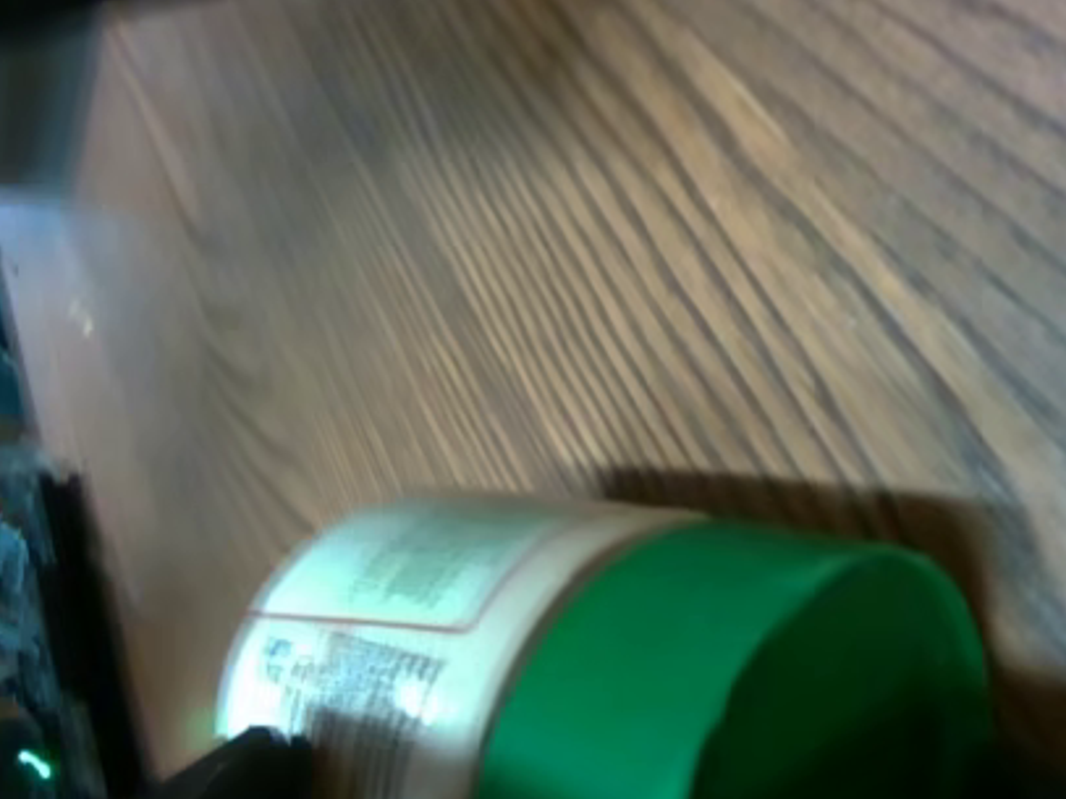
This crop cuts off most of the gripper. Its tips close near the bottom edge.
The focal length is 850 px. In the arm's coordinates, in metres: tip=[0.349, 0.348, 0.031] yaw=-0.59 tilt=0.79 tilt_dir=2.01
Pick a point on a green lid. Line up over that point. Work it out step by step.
Green lid: at (711, 716)
Where the gripper would land: (637, 774)
Offset right in the image ≈ 0.019 m
Offset up in the image ≈ 0.014 m
Image right, in the arm's axes = (cos(yaw), sin(yaw)) = (cos(-0.59), sin(-0.59)) = (0.831, -0.556)
Image up, in the arm's axes = (-sin(yaw), cos(yaw)) = (0.556, 0.831)
Move = offset right * image right + offset up * image up = 0.019 * (0.831, -0.556) + 0.014 * (0.556, 0.831) = (0.024, 0.001) m
Target = tip + move = (0.349, 0.348) + (0.024, 0.001) = (0.373, 0.349) m
Length of the move = sqrt(0.024^2 + 0.001^2) = 0.024 m
Lined up already (within 0.02 m)? 0.024 >= 0.02, so no
